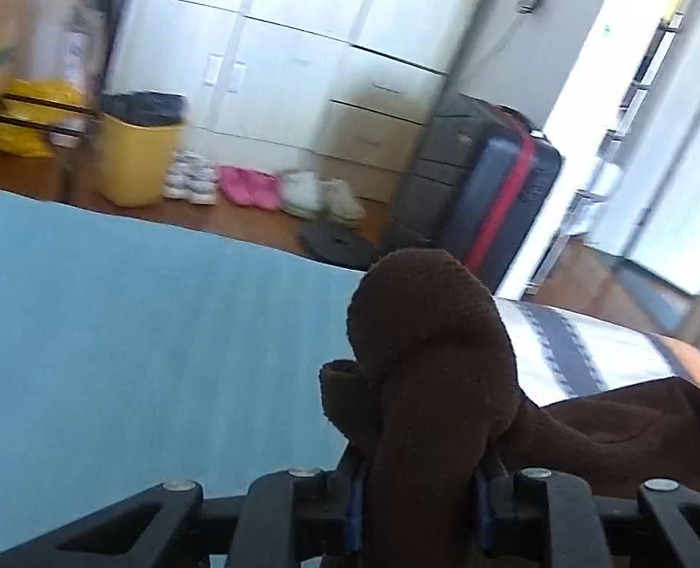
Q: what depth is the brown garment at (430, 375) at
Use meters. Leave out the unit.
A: 0.12
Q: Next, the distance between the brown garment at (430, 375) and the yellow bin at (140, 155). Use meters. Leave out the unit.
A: 1.38
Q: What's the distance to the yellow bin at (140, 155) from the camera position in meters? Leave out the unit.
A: 1.35
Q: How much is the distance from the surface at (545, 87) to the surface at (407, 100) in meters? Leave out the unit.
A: 0.61
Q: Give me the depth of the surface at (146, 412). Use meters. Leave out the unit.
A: 0.31
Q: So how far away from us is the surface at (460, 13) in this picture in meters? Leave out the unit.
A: 1.72
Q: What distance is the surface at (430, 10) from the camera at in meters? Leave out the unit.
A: 1.68
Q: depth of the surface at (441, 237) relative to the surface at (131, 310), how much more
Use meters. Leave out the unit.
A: 0.81
